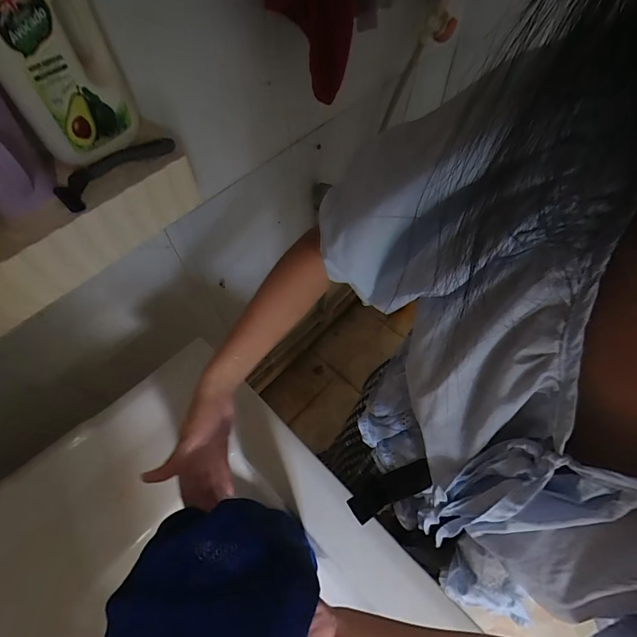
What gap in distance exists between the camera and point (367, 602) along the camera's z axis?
46.2cm

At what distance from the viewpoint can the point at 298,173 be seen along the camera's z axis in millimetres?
828

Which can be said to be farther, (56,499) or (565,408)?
(56,499)

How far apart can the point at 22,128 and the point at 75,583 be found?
538 millimetres

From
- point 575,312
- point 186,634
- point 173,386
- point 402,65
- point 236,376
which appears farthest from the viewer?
point 402,65

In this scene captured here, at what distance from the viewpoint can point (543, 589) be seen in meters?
0.212

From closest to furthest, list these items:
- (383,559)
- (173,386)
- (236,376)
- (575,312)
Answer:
(575,312)
(236,376)
(383,559)
(173,386)

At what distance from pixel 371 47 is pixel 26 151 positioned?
1.675 feet

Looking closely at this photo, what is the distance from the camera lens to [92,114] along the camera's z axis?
0.387 meters

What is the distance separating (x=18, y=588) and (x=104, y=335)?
363mm

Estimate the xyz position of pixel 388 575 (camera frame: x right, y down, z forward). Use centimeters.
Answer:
(8.7, 32.2, 46.2)

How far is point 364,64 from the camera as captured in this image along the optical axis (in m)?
0.615

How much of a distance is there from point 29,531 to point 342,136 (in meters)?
0.879

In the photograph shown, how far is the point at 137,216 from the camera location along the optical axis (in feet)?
1.464

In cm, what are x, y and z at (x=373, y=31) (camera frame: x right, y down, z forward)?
(8.2, -42.8, 54.7)

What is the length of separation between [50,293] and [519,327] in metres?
0.472

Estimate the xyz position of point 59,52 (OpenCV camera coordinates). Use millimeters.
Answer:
(-239, -245, 338)

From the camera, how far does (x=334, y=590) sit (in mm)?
471

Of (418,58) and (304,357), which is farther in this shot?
(304,357)

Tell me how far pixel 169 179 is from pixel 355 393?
1.066 m

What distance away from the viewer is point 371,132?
0.902 metres

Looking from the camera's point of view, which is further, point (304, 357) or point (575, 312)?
point (304, 357)

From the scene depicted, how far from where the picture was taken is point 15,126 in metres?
0.349
